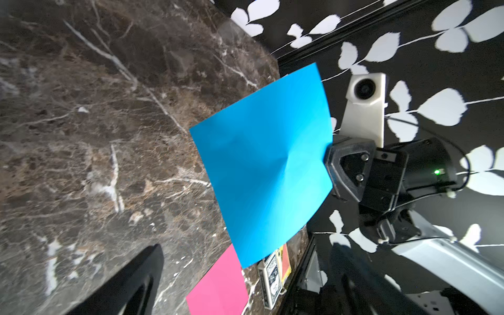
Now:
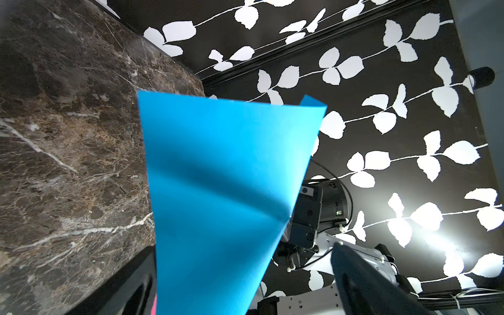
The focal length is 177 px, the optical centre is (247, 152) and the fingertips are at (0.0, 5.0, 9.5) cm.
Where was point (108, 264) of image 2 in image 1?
[204, 210]
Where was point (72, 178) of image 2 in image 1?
[184, 137]
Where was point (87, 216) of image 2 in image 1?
[192, 169]
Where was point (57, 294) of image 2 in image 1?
[176, 220]
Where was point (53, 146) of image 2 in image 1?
[173, 111]
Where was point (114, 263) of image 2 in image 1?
[207, 211]
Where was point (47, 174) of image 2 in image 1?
[171, 132]
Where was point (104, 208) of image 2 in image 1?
[202, 165]
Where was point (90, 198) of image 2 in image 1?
[194, 156]
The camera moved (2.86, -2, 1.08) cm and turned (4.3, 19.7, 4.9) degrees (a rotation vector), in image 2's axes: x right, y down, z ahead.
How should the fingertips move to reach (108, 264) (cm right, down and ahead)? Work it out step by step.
Same point in image 1: (204, 210)
Lens distortion: small
Corrected for the turn = (204, 210) rotated by (-4.3, -19.7, -4.9) degrees = (135, 243)
Parallax in x = 135 - 108 = 27 px
Pixels from centre = 135 - 247 = -112 px
Depth = (focal length × move right - pixels from centre × move ahead) / parallax = (177 × 2.86 - (-112) × 1.08) / 27 = (506.22 - (-120.96)) / 27 = 627.18 / 27 = 23.2 cm
Right of the camera ≈ -18.3 cm
Down from the camera ≈ 13.8 cm
Offset = (right, down, depth) - fingertips = (-18.3, 13.8, 23.2) - (0.0, 5.0, 9.5) = (-18.3, 8.8, 13.7) cm
Between the fingers? no
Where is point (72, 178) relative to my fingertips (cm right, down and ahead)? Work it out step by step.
Same point in image 1: (184, 137)
Lens distortion: small
Corrected for the turn = (184, 137) rotated by (-4.3, -19.7, -4.9) degrees = (102, 158)
Parallax in x = 102 - 72 = 30 px
Pixels from centre = 102 - 247 = -145 px
Depth = (focal length × move right - pixels from centre × move ahead) / parallax = (177 × 2.86 - (-145) × 1.08) / 30 = (506.22 - (-156.6)) / 30 = 662.82 / 30 = 22.1 cm
Right of the camera ≈ -22.0 cm
Down from the camera ≈ 3.0 cm
Offset = (right, down, depth) - fingertips = (-22.0, 3.0, 22.1) - (0.0, 5.0, 9.5) = (-22.0, -2.0, 12.6) cm
Between the fingers? no
